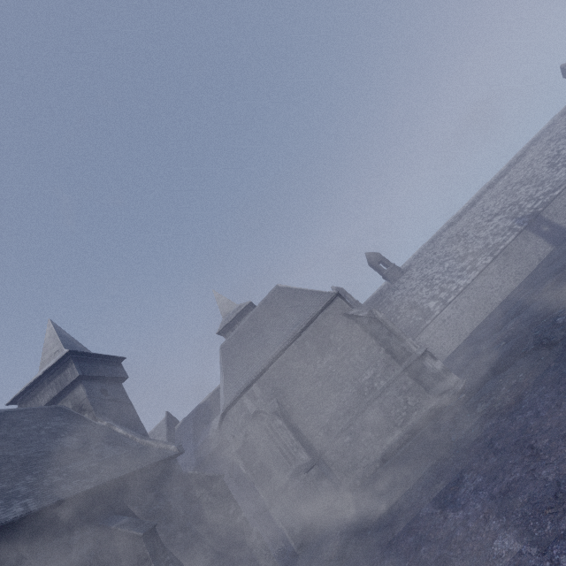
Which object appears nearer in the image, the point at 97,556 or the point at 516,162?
the point at 97,556

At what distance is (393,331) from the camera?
14.2 meters

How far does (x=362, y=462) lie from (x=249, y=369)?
8.05 m

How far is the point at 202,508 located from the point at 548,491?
1266 centimetres

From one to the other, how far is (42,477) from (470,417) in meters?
15.0

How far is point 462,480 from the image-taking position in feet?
25.1

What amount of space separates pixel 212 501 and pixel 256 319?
10830mm

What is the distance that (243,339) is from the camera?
2053 cm

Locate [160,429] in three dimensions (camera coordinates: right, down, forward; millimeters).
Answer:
(-11490, 13730, 26547)

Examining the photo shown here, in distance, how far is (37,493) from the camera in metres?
8.30

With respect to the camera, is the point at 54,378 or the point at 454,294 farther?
the point at 454,294

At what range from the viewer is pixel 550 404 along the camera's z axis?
723 cm

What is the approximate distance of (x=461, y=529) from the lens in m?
6.21

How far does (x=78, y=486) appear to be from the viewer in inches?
354

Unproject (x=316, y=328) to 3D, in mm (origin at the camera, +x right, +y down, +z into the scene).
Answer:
(1935, 2658, 16516)

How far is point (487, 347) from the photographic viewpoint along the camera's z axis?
642 inches

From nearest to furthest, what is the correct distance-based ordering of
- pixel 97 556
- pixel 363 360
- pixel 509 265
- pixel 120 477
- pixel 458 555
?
pixel 458 555 < pixel 97 556 < pixel 120 477 < pixel 363 360 < pixel 509 265

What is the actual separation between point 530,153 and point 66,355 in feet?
160

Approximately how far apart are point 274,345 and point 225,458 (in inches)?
420

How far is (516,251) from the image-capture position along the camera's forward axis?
82.9 ft

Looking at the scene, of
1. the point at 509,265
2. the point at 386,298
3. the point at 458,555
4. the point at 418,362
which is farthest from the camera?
the point at 386,298

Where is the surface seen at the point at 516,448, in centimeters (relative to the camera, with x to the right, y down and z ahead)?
(570, 404, 689)

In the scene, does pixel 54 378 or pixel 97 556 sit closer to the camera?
pixel 97 556
